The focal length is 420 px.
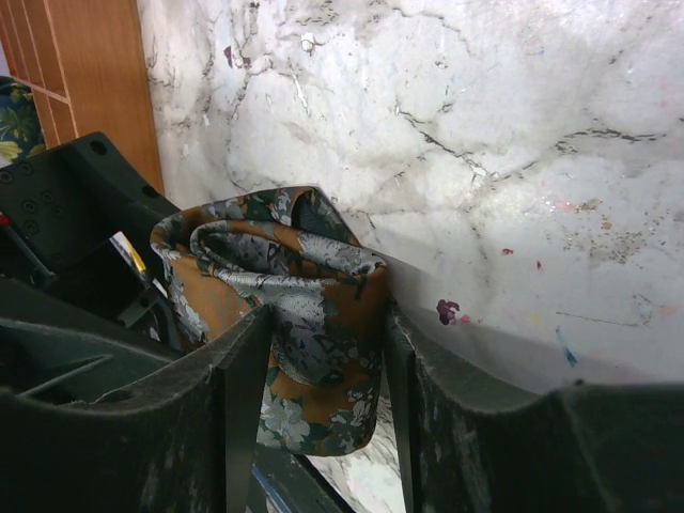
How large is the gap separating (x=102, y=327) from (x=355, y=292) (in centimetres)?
9.6

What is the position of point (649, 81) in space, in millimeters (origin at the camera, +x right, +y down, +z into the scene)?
(57, -34, 78)

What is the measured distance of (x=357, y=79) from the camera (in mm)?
135

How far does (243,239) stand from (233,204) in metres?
0.02

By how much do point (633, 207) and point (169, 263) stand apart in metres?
0.15

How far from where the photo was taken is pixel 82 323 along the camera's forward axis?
152 millimetres

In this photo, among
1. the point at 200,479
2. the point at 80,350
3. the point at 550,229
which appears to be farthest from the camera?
the point at 80,350

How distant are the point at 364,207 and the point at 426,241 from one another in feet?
0.09

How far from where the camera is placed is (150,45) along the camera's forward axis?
261mm

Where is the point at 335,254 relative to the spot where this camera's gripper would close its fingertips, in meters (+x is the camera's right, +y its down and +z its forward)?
(0.002, -0.021, 0.003)

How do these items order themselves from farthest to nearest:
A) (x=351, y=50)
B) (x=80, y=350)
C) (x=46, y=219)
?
(x=46, y=219) > (x=80, y=350) > (x=351, y=50)

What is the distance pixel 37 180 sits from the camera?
19.4cm

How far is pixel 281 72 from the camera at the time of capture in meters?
0.17

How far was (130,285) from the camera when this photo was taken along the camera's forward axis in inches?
9.23

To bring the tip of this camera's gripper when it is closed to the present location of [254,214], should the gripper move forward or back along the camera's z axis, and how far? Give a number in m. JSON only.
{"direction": "forward", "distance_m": 0.028}

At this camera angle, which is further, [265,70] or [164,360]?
[265,70]

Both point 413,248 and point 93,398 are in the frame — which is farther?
point 93,398

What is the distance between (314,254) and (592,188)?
9.3 cm

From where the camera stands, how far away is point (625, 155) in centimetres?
8.4

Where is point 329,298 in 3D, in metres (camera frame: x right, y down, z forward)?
(-0.005, 0.012, 0.129)

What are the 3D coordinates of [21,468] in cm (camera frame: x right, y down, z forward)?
(-3.0, 1.9, 3.9)

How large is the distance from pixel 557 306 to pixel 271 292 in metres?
0.08

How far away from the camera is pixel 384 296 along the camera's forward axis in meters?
0.14

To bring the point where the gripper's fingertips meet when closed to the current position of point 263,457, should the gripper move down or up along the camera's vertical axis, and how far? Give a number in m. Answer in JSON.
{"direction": "down", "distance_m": 0.124}

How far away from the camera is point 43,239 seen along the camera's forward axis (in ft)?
0.62

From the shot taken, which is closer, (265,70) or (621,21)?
(621,21)

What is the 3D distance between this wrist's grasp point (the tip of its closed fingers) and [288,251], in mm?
31
